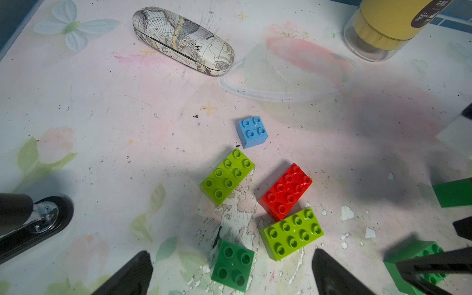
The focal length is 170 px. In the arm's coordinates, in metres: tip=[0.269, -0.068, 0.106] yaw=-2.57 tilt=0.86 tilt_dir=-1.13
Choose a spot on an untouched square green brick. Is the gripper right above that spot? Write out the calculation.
Untouched square green brick: pixel (233, 265)
Going straight down, the gripper lands at: (217, 241)
Gap right in the picture ≈ 0.012 m
Gap up in the picture ≈ -0.016 m
Picture right, in the arm's axes = (cos(yaw), sin(yaw)) = (cos(-2.57), sin(-2.57)) = (-0.841, -0.541)
Picture up, in the arm's axes = (-sin(yaw), cos(yaw)) = (0.541, -0.841)
Move = gap right * picture right + gap up * picture up = 0.012 * (-0.841, -0.541) + (-0.016) * (0.541, -0.841) = (-0.019, 0.007) m
New position = tip + move = (0.269, -0.068) + (-0.019, 0.007) = (0.250, -0.061) m
Length of the move = sqrt((-0.019)^2 + 0.007^2) = 0.02025 m
Lined up (within 0.02 m)? 0.02025 >= 0.02, so no
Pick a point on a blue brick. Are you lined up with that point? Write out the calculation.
Blue brick: pixel (252, 131)
Going straight down, the gripper lands at: (217, 241)
Gap right in the picture ≈ 0.040 m
Gap up in the picture ≈ 0.120 m
Picture right, in the arm's axes = (cos(yaw), sin(yaw)) = (cos(-2.57), sin(-2.57)) = (-0.841, -0.541)
Picture up, in the arm's axes = (-sin(yaw), cos(yaw)) = (0.541, -0.841)
Move = gap right * picture right + gap up * picture up = 0.040 * (-0.841, -0.541) + 0.120 * (0.541, -0.841) = (0.031, -0.123) m
New position = tip + move = (0.269, -0.068) + (0.031, -0.123) = (0.300, -0.191) m
Length of the move = sqrt(0.031^2 + (-0.123)^2) = 0.127 m
Lined up (within 0.02 m)? 0.127 >= 0.02, so no
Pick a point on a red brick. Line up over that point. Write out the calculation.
Red brick: pixel (286, 191)
Going straight down, the gripper lands at: (217, 241)
Gap right in the picture ≈ 0.079 m
Gap up in the picture ≈ 0.050 m
Picture right, in the arm's axes = (cos(yaw), sin(yaw)) = (cos(-2.57), sin(-2.57)) = (-0.841, -0.541)
Picture up, in the arm's axes = (-sin(yaw), cos(yaw)) = (0.541, -0.841)
Move = gap right * picture right + gap up * picture up = 0.079 * (-0.841, -0.541) + 0.050 * (0.541, -0.841) = (-0.039, -0.085) m
New position = tip + move = (0.269, -0.068) + (-0.039, -0.085) = (0.230, -0.153) m
Length of the move = sqrt((-0.039)^2 + (-0.085)^2) = 0.094 m
Lined up before moving (within 0.02 m)? 0.094 >= 0.02, so no
